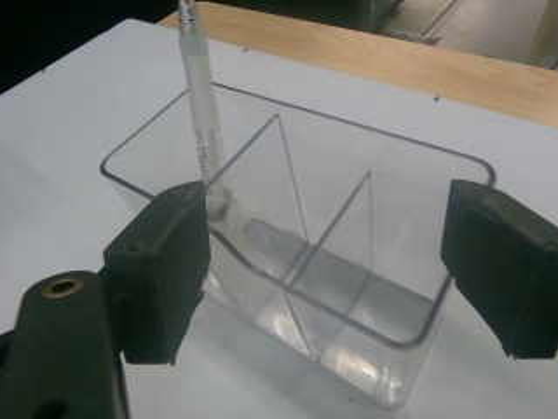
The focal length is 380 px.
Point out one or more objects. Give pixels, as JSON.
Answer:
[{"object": "clear pen", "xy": [196, 89]}]

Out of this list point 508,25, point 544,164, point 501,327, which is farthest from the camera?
point 508,25

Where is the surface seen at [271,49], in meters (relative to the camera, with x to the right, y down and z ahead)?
(-0.008, -0.177, 0.421)

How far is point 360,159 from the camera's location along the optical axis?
0.146 m

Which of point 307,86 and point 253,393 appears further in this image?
point 307,86

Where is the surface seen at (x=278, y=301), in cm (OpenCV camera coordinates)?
(0.0, 3.2, 13.3)

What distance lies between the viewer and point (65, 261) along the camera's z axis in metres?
0.257

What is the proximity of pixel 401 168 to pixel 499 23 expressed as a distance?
1938 mm

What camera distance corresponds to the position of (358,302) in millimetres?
198

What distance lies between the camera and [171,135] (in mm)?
168

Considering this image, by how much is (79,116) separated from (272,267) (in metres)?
0.264

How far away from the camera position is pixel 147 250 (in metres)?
0.069

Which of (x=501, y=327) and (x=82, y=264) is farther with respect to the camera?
(x=82, y=264)

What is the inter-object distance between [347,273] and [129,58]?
1.166ft

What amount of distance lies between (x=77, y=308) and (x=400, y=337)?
15.8cm

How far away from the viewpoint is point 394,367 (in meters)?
0.117

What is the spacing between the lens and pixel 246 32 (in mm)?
456

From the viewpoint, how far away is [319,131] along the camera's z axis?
0.485 ft
